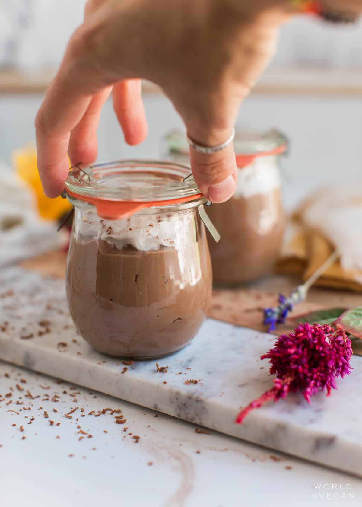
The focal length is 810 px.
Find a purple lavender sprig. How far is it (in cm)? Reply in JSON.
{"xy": [294, 297], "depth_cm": 43.1}
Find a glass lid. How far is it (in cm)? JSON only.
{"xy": [133, 181], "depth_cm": 39.8}
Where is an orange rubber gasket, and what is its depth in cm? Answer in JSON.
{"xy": [126, 205], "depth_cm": 34.4}
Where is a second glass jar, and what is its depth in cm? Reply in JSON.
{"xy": [246, 208], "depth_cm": 44.9}
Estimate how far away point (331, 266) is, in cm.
46.9
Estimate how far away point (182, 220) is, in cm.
36.6
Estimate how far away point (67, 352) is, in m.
0.388
